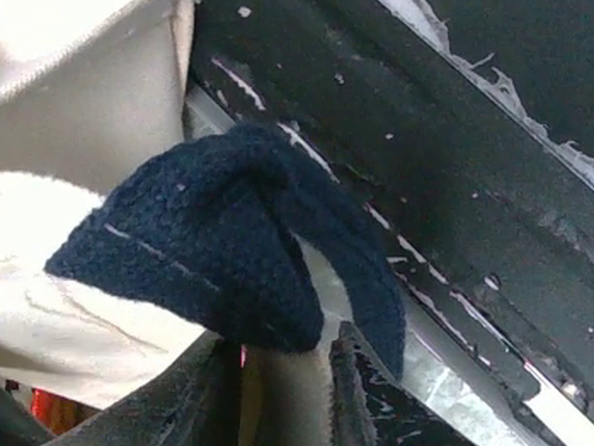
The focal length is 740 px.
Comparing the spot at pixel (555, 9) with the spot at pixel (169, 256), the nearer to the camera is the spot at pixel (169, 256).
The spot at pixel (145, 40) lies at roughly 25 centimetres from the camera.
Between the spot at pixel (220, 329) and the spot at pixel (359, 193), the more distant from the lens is the spot at pixel (359, 193).
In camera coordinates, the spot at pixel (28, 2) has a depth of 27 centimetres.
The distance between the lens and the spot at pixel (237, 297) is 12 centimetres.
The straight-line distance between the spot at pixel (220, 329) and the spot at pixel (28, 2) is 20 centimetres.
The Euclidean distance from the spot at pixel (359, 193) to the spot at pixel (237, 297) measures 12 centimetres.
